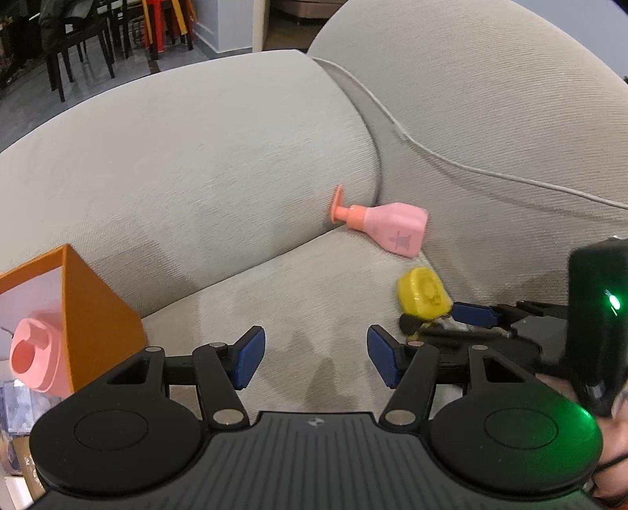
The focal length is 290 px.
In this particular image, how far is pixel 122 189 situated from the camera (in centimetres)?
21.4

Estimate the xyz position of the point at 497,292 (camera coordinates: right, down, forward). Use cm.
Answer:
(16.9, 2.6, 23.8)

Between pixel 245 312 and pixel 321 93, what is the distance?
260 millimetres

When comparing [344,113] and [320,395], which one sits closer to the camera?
[320,395]

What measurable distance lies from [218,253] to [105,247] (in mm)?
109

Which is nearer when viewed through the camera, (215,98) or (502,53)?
(502,53)

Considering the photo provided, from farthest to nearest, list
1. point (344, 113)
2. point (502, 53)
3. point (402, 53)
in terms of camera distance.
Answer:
point (344, 113) → point (402, 53) → point (502, 53)

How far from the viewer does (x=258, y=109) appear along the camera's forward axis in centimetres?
27.3

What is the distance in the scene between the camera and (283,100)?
28.6 cm

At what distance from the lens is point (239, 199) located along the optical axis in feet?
0.852

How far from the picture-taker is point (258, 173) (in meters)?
0.266

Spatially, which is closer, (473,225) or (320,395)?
(320,395)

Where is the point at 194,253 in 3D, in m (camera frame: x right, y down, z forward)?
(-0.112, -0.010, 0.251)

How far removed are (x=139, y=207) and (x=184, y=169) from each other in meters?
0.054

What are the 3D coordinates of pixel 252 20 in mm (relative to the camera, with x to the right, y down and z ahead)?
(-356, -1322, 1150)

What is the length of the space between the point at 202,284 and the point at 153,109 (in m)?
0.192

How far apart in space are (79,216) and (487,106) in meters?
0.375

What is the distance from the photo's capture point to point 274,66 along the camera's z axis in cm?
29.9

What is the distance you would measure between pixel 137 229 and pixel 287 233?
0.145 metres

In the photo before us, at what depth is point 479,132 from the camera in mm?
214

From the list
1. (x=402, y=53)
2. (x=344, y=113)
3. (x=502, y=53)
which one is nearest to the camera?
(x=502, y=53)

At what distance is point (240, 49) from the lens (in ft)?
4.231

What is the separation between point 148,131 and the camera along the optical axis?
0.757ft
